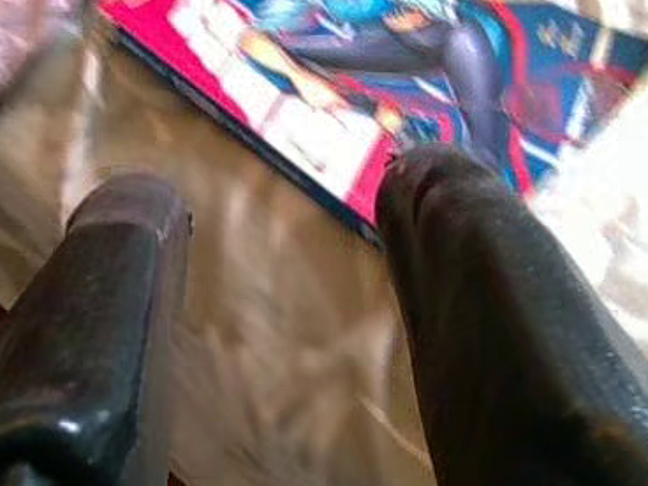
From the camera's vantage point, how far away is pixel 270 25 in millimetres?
329

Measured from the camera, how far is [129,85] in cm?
32.4

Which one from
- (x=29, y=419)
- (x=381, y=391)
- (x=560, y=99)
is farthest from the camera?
(x=560, y=99)

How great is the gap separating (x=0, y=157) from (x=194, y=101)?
0.107 m

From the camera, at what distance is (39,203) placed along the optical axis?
327mm

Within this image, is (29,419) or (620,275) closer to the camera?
(29,419)

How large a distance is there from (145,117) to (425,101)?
124 mm

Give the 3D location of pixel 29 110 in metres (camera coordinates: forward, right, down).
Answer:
(0.333, -0.142, -0.064)

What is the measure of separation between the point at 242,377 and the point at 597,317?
0.226m

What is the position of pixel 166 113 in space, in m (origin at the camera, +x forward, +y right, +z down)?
(0.315, -0.071, -0.058)

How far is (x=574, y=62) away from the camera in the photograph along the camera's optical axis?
316 millimetres

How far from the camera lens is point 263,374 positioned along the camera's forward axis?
277mm

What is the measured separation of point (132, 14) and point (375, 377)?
201 mm

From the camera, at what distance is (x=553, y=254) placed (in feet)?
0.232

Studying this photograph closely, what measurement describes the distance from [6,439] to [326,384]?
21.1cm

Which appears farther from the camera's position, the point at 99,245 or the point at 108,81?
the point at 108,81

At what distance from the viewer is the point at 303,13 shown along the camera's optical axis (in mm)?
335

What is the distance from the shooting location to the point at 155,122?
1.034 ft

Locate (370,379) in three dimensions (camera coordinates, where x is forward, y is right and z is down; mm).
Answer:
(262, 17, 51)

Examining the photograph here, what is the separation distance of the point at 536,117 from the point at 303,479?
17.9 cm

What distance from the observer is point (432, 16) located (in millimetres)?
337

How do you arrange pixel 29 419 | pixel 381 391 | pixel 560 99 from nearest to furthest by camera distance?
pixel 29 419 → pixel 381 391 → pixel 560 99
